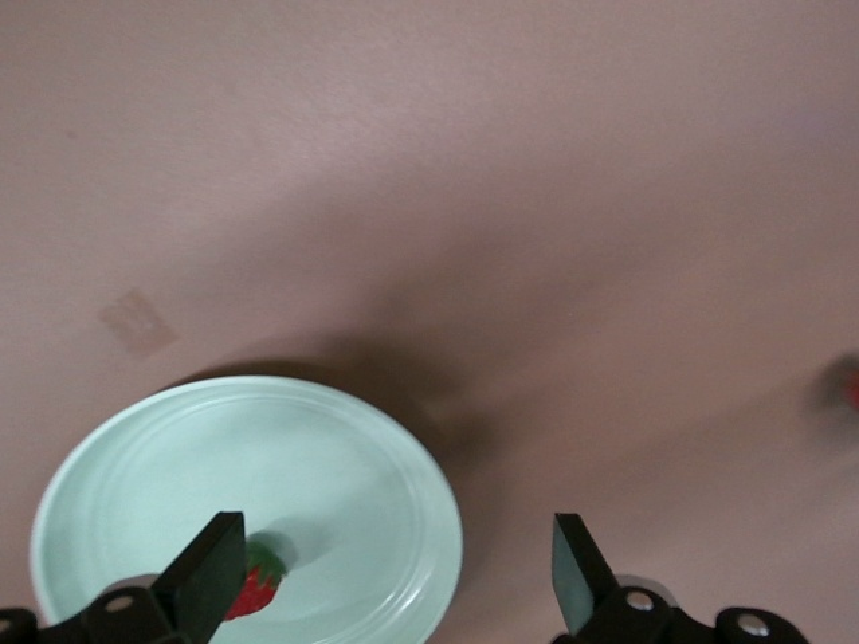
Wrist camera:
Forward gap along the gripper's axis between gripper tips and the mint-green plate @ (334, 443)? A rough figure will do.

10 cm

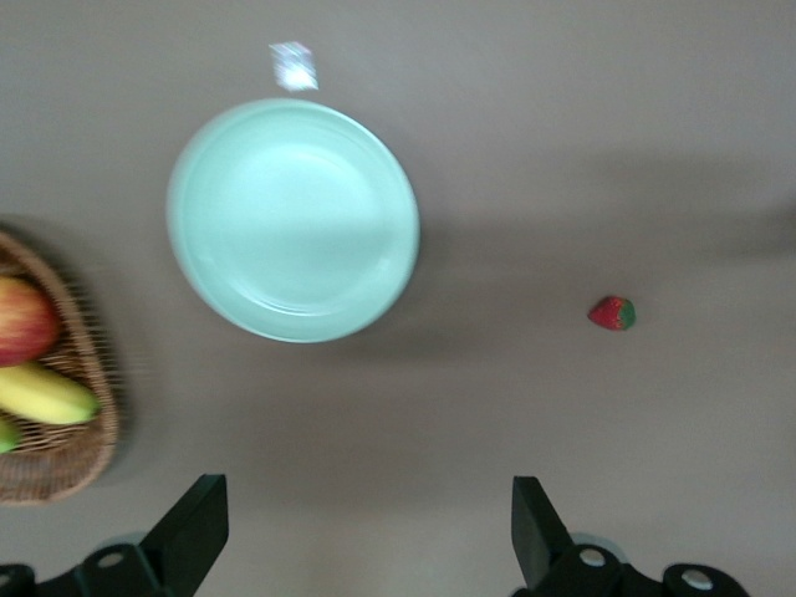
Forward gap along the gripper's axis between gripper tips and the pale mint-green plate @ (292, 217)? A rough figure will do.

26 cm

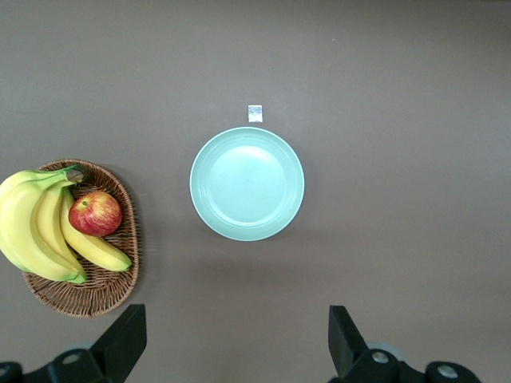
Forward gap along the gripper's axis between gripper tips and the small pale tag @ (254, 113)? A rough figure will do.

40 cm

